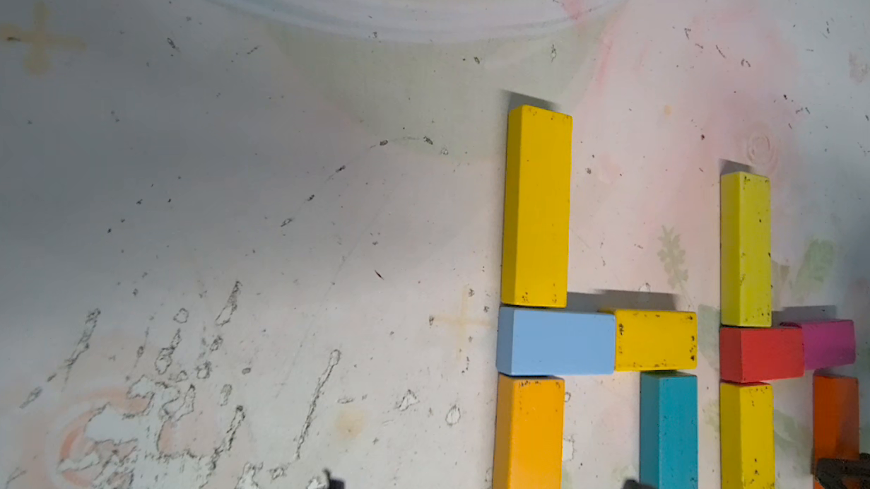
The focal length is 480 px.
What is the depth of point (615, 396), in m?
0.257
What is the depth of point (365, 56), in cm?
21.0
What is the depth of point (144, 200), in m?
0.173
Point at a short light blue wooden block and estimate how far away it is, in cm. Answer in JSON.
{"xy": [555, 343], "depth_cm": 22.5}
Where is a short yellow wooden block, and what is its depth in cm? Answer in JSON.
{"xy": [536, 128], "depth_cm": 22.9}
